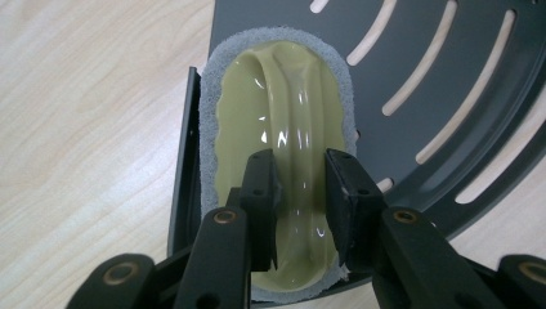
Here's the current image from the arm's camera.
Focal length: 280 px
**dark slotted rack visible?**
Yes.

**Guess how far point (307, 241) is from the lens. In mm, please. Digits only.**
108

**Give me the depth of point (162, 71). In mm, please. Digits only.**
175

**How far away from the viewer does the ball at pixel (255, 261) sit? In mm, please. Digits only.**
Ball not found.

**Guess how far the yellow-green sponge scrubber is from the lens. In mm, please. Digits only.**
104

